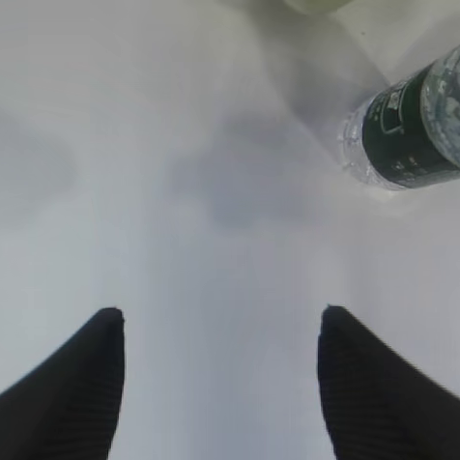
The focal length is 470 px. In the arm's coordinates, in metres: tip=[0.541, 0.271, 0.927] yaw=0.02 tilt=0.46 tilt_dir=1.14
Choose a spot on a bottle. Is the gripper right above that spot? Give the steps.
Bottle: at (448, 123)
Going straight down, the gripper lands at: (164, 287)
Error right in the image ≈ 0.102 m
Error up in the image ≈ 0.073 m
Image right, in the arm's axes = (cos(yaw), sin(yaw)) = (cos(0.02), sin(0.02)) = (1.000, 0.020)
Image up, in the arm's axes = (-sin(yaw), cos(yaw)) = (-0.020, 1.000)
Move = error right * image right + error up * image up = 0.102 * (1.000, 0.020) + 0.073 * (-0.020, 1.000) = (0.101, 0.075) m
New position = tip + move = (0.541, 0.271) + (0.101, 0.075) = (0.642, 0.346) m
Distance to move = sqrt(0.101^2 + 0.075^2) = 0.126 m
Lined up (within 0.02 m)? 0.126 >= 0.02, so no
